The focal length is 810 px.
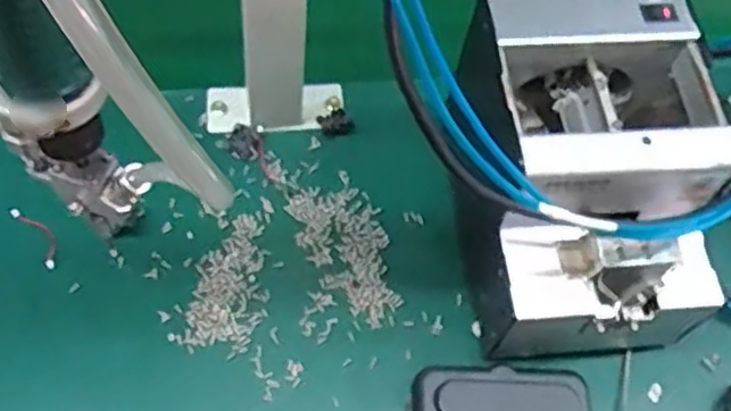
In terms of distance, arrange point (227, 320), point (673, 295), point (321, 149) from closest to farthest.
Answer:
point (673, 295) < point (227, 320) < point (321, 149)

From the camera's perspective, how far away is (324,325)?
0.523m

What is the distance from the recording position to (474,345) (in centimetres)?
52.7

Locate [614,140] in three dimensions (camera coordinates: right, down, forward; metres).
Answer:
(0.134, -0.036, 0.436)

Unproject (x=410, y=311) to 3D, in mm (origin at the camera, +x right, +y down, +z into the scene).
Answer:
(30, 69, 534)

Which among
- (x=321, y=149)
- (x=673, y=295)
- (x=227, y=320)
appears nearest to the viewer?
(x=673, y=295)

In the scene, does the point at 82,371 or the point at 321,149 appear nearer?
the point at 82,371

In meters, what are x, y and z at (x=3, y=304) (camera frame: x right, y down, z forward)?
(-0.227, 0.062, 0.507)

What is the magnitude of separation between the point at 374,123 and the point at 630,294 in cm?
21.5

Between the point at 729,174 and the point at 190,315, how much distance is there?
1.079 feet

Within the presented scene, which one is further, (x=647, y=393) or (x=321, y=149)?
(x=321, y=149)

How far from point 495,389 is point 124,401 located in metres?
0.222

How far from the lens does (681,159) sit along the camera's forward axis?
435mm

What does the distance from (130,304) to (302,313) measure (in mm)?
110

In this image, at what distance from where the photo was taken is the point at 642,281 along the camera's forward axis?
460 millimetres

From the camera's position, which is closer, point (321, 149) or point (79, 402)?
point (79, 402)

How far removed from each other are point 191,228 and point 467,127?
0.221 metres

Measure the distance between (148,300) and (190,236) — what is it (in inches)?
1.99

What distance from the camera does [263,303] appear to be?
1.725ft

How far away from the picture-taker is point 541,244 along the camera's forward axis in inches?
18.62

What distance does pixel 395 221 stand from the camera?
564 mm

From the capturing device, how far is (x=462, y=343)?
0.527m

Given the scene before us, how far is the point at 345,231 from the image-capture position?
55.7 cm
